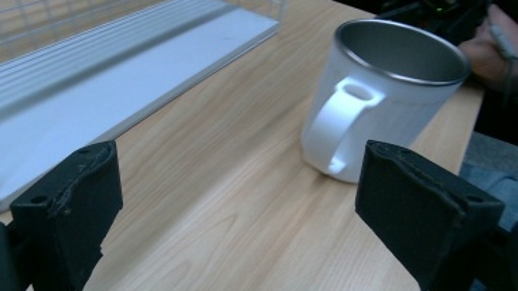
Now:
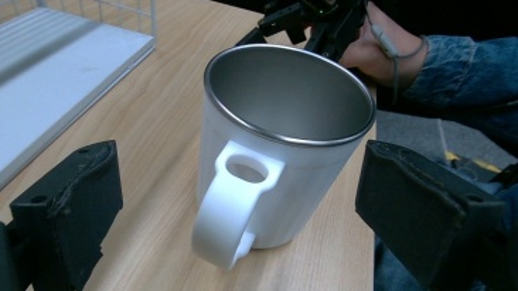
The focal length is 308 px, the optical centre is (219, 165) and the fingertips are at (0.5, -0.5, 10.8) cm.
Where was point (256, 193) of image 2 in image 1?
[360, 107]
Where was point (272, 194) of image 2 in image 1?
[371, 116]
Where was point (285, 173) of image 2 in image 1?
[384, 104]
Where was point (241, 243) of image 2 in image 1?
[334, 159]
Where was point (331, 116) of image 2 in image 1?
[430, 67]
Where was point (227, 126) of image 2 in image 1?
[347, 65]
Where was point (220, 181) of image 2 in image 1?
[336, 97]
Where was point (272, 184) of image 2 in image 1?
[375, 103]
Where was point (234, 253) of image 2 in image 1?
[329, 161]
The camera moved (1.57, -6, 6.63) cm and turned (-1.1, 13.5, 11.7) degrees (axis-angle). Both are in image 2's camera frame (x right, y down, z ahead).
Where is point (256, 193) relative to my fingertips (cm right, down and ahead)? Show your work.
Same point in image 1: (360, 107)
Lens distortion: small
Without the rotation = (360, 107) rotated by (1.1, -13.5, -11.7) degrees = (266, 87)
Parallax in y = 87 - 193 = -106 px
Pixels from centre = 87 - 165 = -78 px
Depth = (focal length * move down - pixels from centre * move ahead) / parallax = (308 * (-6) - (-78) * 6.63) / (-106) = (-1848 - (-517.14)) / (-106) = -1330.86 / (-106) = 12.6 cm
Right of the camera = (x - centre x) * depth / focal length = (256 - 219) * 12.6 / 308 = 1.5 cm
Down from the camera = (y - centre y) * depth / focal length = (193 - 165) * 12.6 / 308 = 1.1 cm
Offset = (right, down, depth) - fingertips = (1.5, 1.1, 12.6) - (0.5, -0.5, 10.8) = (1.0, 1.6, 1.8) cm
Between the fingers? no
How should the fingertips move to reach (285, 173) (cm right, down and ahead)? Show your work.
Same point in image 1: (384, 104)
Lens distortion: small
Without the rotation = (384, 104) rotated by (1.1, -13.5, -11.7) degrees = (286, 81)
Parallax in y = 81 - 173 = -92 px
Pixels from centre = 81 - 165 = -84 px
Depth = (focal length * move down - pixels from centre * move ahead) / parallax = (308 * (-6) - (-84) * 6.63) / (-92) = (-1848 - (-556.92)) / (-92) = -1291.08 / (-92) = 14.0 cm
Right of the camera = (x - centre x) * depth / focal length = (285 - 219) * 14.0 / 308 = 3.0 cm
Down from the camera = (y - centre y) * depth / focal length = (173 - 165) * 14.0 / 308 = 0.4 cm
Offset = (right, down, depth) - fingertips = (3.0, 0.4, 14.0) - (0.5, -0.5, 10.8) = (2.5, 0.9, 3.2) cm
Between the fingers? no
